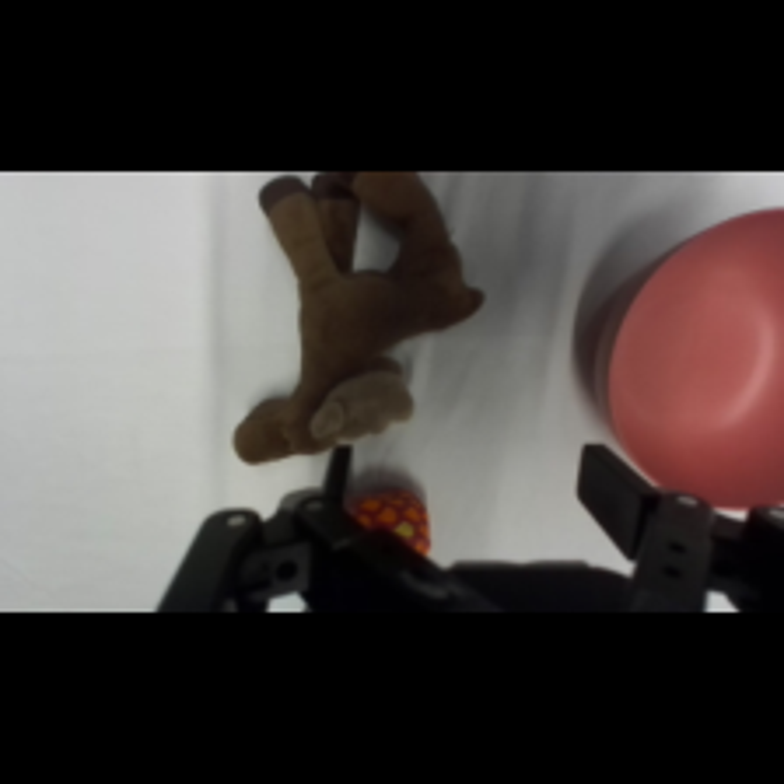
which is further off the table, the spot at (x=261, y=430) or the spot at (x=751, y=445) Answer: The spot at (x=261, y=430).
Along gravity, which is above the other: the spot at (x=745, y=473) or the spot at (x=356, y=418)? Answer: The spot at (x=356, y=418).
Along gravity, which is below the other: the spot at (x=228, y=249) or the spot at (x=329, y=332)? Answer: The spot at (x=228, y=249).
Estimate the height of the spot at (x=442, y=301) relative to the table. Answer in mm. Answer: 46 mm.
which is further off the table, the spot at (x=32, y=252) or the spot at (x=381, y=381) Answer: The spot at (x=381, y=381).
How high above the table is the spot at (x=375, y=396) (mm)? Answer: 55 mm.
